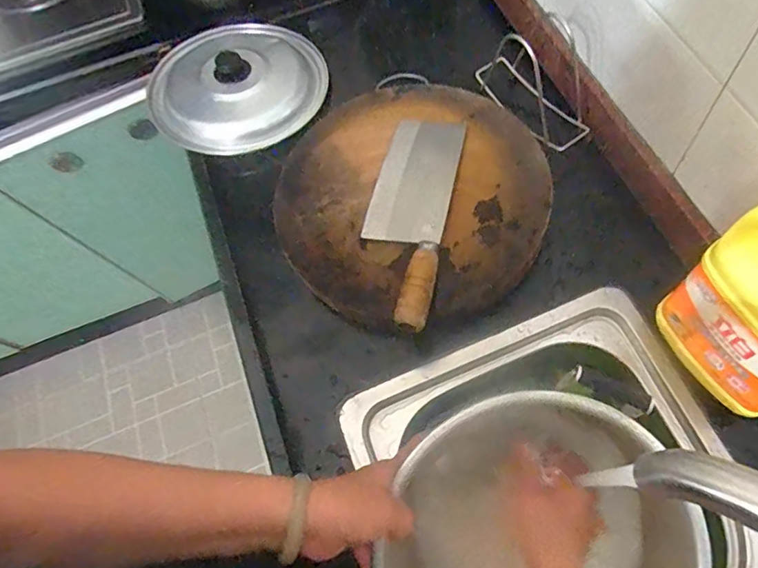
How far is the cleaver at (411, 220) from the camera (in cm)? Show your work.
Edge pixels: (439, 122), (398, 325)
Actual size ≈ 24.6 cm
Size in the image = √((439 − 398)² + (325 − 122)²) = 207 px
Focal length ≈ 500 px
Distance from the camera = focal length × actual size / size in the image = 500 × 24.6 / 207 = 59.4 cm
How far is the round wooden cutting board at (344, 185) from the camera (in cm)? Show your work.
Edge pixels: (273, 204), (552, 204)
Actual size ≈ 35.7 cm
Size in the image = 552 − 273 = 279 px
Distance from the camera = focal length × actual size / size in the image = 500 × 35.7 / 279 = 64.0 cm
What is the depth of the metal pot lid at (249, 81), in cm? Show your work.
Edge pixels: (147, 89), (328, 89)
Actual size ≈ 27.4 cm
Size in the image = 328 − 147 = 181 px
Distance from the camera = focal length × actual size / size in the image = 500 × 27.4 / 181 = 75.7 cm
